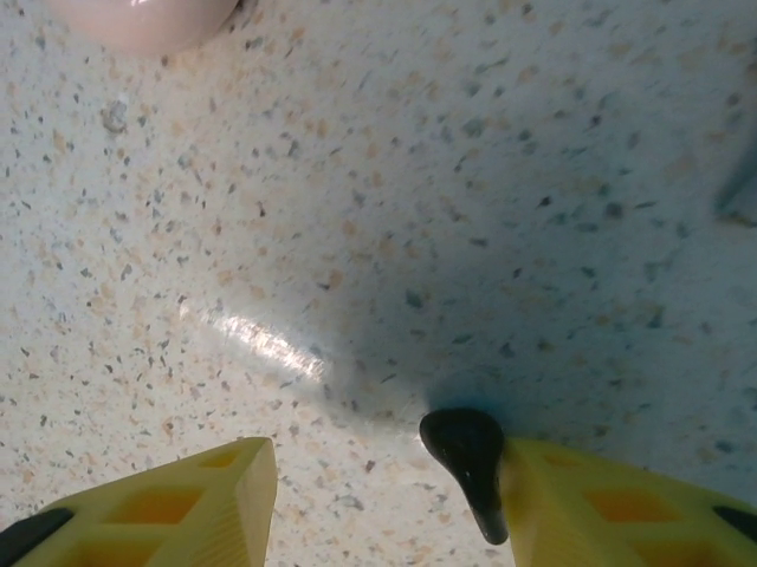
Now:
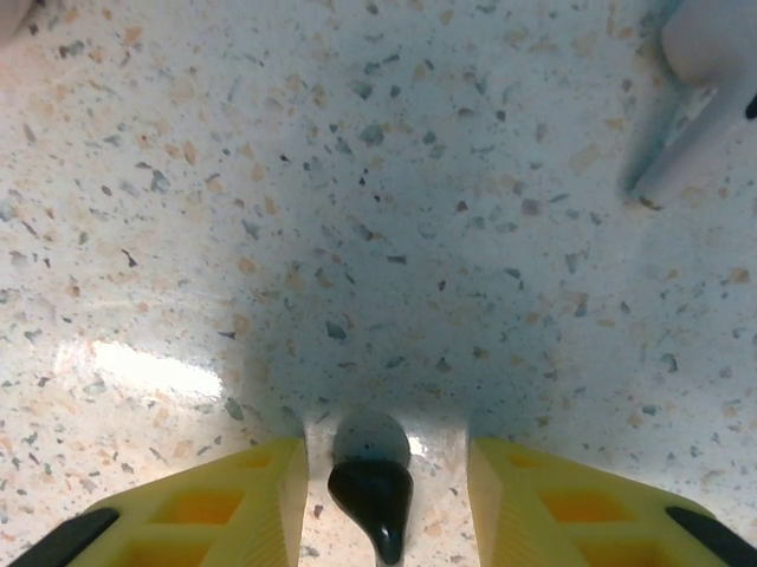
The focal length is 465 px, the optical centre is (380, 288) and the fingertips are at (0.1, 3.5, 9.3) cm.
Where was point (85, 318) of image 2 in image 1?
[221, 252]
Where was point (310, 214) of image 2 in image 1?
[409, 191]
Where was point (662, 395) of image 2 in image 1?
[742, 433]
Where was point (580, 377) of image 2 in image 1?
[646, 392]
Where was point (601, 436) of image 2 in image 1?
[665, 462]
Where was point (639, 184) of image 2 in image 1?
[734, 201]
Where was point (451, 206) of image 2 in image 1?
[536, 200]
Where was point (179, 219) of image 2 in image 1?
[303, 181]
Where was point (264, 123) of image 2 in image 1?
[383, 110]
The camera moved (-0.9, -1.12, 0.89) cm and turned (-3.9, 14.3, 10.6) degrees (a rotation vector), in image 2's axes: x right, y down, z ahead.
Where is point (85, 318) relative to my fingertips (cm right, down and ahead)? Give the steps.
Same point in image 1: (221, 252)
Lens distortion: small
Corrected for the turn = (221, 252) rotated by (3.9, -14.3, -10.6) degrees = (67, 259)
Disparity in y = 259 - 318 = -59 px
Pixels from centre = 259 - 288 = -29 px
Depth = (focal length * move down - pixels from centre * move ahead) / disparity = (465 * (-1.12) - (-29) * 0.89) / (-59) = (-520.8 - (-25.81)) / (-59) = -494.99 / (-59) = 8.4 cm
Right of the camera = (x - centre x) * depth / focal length = (85 - 380) * 8.4 / 465 = -5.3 cm
Down from the camera = (y - centre y) * depth / focal length = (318 - 288) * 8.4 / 465 = 0.5 cm
From the fingertips = (right, down, depth) - fingertips = (-5.3, 0.5, 8.4) - (0.1, 3.5, 9.3) = (-5.4, -3.0, -0.9) cm
Between the fingers? no
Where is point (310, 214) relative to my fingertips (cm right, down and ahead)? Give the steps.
Same point in image 1: (409, 191)
Lens distortion: small
Corrected for the turn = (409, 191) rotated by (3.9, -14.3, -10.6) degrees = (270, 162)
Disparity in y = 162 - 214 = -52 px
Pixels from centre = 162 - 288 = -126 px
Depth = (focal length * move down - pixels from centre * move ahead) / disparity = (465 * (-1.12) - (-126) * 0.89) / (-52) = (-520.8 - (-112.14)) / (-52) = -408.66 / (-52) = 7.9 cm
Right of the camera = (x - centre x) * depth / focal length = (310 - 380) * 7.9 / 465 = -1.2 cm
Down from the camera = (y - centre y) * depth / focal length = (214 - 288) * 7.9 / 465 = -1.3 cm
From the fingertips = (right, down, depth) - fingertips = (-1.2, -1.3, 7.9) - (0.1, 3.5, 9.3) = (-1.3, -4.8, -1.4) cm
Between the fingers? no
